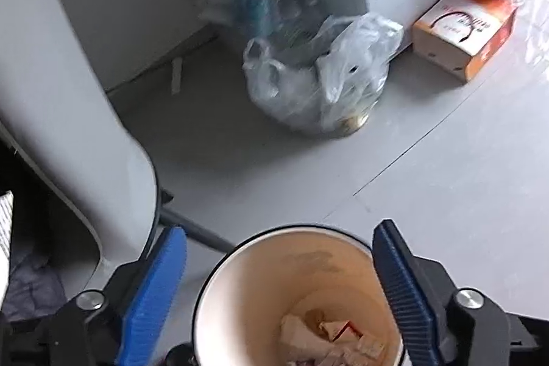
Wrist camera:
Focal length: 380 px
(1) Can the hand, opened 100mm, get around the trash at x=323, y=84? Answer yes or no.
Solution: no
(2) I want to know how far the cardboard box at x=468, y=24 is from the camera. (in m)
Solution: 0.892m
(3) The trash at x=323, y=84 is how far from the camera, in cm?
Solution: 83.1cm
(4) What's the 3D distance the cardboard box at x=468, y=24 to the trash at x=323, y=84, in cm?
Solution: 45.7cm
